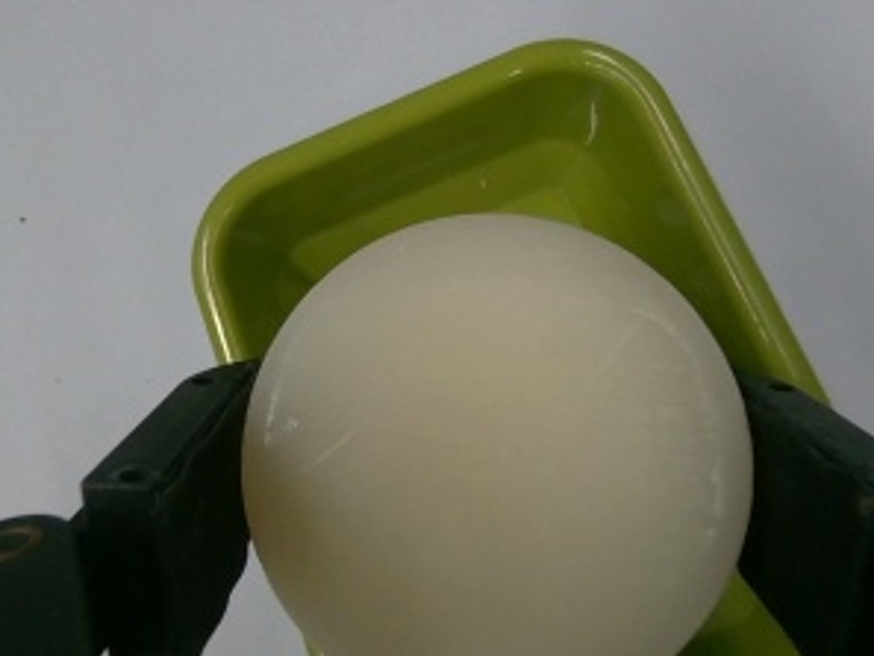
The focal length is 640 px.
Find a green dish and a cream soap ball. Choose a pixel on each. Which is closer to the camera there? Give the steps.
Green dish: at (545, 136), depth ≈ 13.0 cm
Cream soap ball: at (498, 442), depth ≈ 7.2 cm
Depths: 7.2 < 13.0
Closer: cream soap ball
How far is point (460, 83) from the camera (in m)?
0.119
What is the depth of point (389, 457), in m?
0.073
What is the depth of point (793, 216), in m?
0.141
